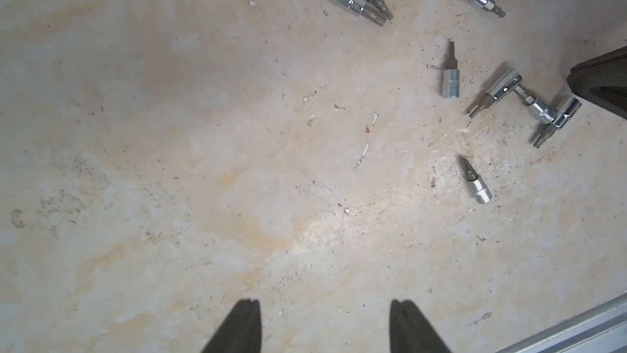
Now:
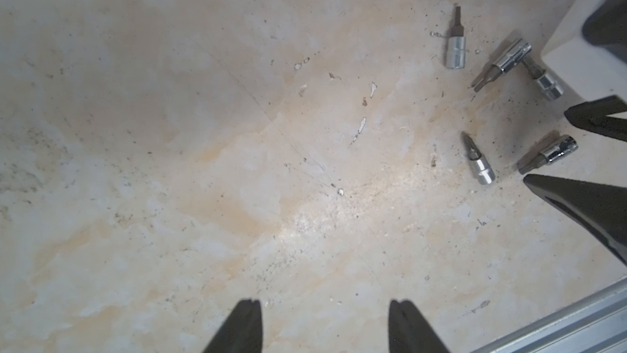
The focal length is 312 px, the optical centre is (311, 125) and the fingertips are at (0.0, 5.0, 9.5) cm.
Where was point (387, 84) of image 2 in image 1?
[388, 113]
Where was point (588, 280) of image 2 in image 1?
[589, 294]
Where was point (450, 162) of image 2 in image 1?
[449, 182]
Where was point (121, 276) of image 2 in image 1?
[151, 287]
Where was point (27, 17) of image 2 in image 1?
[74, 65]
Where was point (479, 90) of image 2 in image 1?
[474, 116]
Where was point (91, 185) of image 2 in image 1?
[126, 207]
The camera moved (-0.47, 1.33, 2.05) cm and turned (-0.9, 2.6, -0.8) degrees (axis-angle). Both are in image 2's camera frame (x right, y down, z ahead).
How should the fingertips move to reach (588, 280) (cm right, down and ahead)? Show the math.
In image 1: (589, 294)
Lens distortion: small
With the camera's turn undone = (589, 294) rotated by (0.9, -2.6, 0.8) degrees = (560, 285)
Parallax in x = 560 - 588 = -28 px
Pixels from centre = 560 - 311 = 249 px
Depth = (focal length * move right - pixels from centre * move ahead) / parallax = (312 * (-0.47) - 249 * 2.05) / (-28) = (-146.64 - 510.45) / (-28) = -657.09 / (-28) = 23.5 cm
Right of the camera ≈ 20.9 cm
Down from the camera ≈ 10.9 cm
From the fingertips = (right, down, depth) - fingertips = (20.9, 10.9, 23.5) - (0.0, 5.0, 9.5) = (20.9, 5.9, 14.0) cm
Would the fingertips close on that exact spot? no
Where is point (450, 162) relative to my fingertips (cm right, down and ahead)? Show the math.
In image 1: (449, 182)
Lens distortion: small
With the camera's turn undone = (449, 182) rotated by (0.9, -2.6, 0.8) degrees = (431, 178)
Parallax in x = 431 - 450 = -19 px
Pixels from centre = 431 - 311 = 120 px
Depth = (focal length * move right - pixels from centre * move ahead) / parallax = (312 * (-0.47) - 120 * 2.05) / (-19) = (-146.64 - 246) / (-19) = -392.64 / (-19) = 20.7 cm
Right of the camera ≈ 9.2 cm
Down from the camera ≈ 2.3 cm
From the fingertips = (right, down, depth) - fingertips = (9.2, 2.3, 20.7) - (0.0, 5.0, 9.5) = (9.2, -2.7, 11.2) cm
Would the fingertips close on that exact spot? no
